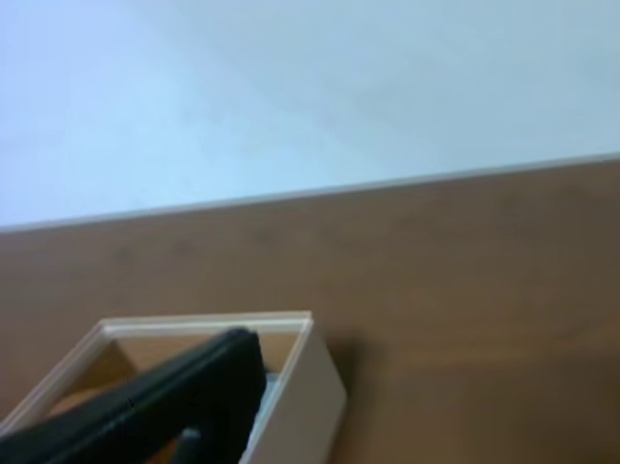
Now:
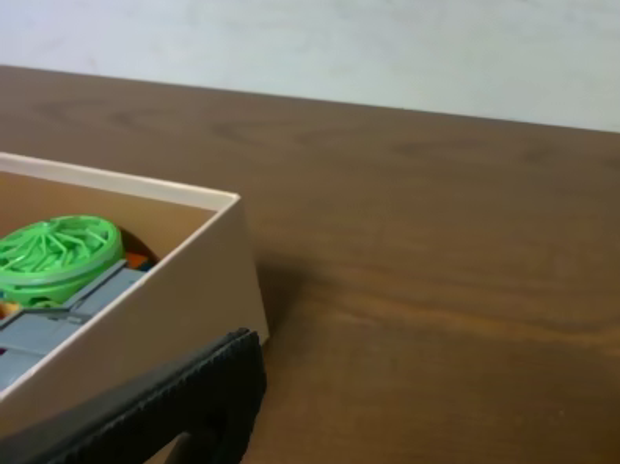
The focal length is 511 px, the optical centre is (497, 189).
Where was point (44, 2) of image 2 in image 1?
[90, 168]
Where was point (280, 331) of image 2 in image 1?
[353, 393]
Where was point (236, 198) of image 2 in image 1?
[309, 315]
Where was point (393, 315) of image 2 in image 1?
[427, 363]
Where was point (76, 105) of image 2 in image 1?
[138, 246]
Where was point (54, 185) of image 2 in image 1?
[187, 337]
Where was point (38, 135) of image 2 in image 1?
[123, 281]
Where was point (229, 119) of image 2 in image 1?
[261, 229]
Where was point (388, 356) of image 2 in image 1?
[430, 393]
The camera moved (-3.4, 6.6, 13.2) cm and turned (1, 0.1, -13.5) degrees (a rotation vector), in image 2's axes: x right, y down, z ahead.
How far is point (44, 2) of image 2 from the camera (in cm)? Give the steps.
In image 1: (90, 168)
Lens distortion: small
Corrected for the turn = (90, 168) rotated by (-1, -0.1, 13.5) degrees = (105, 82)
Shift in y = 82 - 2 = 80 px
Pixels from centre = 82 - 189 = -107 px
Depth = (focal length * move down - pixels from centre * move ahead) / shift = (511 * 6.6 - (-107) * 13.2) / 80 = (3372.6 - (-1412.4)) / 80 = 4785 / 80 = 59.8 cm
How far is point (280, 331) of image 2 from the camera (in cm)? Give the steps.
In image 1: (353, 393)
Lens distortion: small
Corrected for the turn = (353, 393) rotated by (-1, -0.1, 13.5) degrees = (306, 364)
Shift in y = 364 - 331 = 33 px
Pixels from centre = 364 - 189 = 175 px
Depth = (focal length * move down - pixels from centre * move ahead) / shift = (511 * 6.6 - 175 * 13.2) / 33 = (3372.6 - 2310) / 33 = 1062.6 / 33 = 32.2 cm
